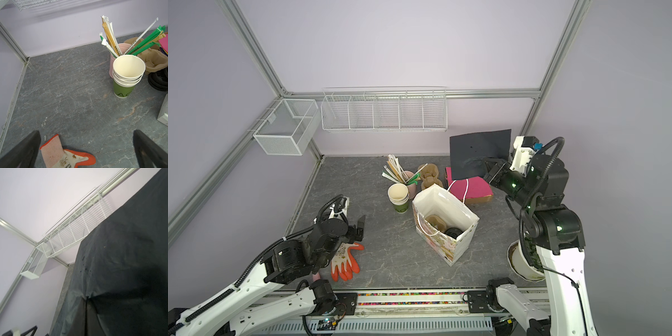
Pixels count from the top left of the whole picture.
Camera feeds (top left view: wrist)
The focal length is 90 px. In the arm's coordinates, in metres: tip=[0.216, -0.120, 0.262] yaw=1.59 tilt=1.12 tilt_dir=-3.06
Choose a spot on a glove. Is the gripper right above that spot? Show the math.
Glove: at (64, 156)
Spot straight below the gripper: (94, 151)
Error right in the picture ≈ -0.088 m
Error up in the picture ≈ -0.013 m
Picture right, in the arm's axes = (cos(yaw), sin(yaw)) = (cos(1.59), sin(1.59)) = (-0.019, 1.000)
Picture up, in the arm's axes = (-sin(yaw), cos(yaw)) = (-1.000, -0.019)
Move = error right × picture right + error up × picture up = -0.088 × (-0.019, 1.000) + (-0.013) × (-1.000, -0.019) = (0.015, -0.088) m
Goal = tip + move = (0.216, -0.120) + (0.015, -0.088) = (0.231, -0.208) m
Distance to move = √(0.015² + (-0.088)²) = 0.089 m
Lined up (within 0.02 m)? 0.089 ≥ 0.02, so no
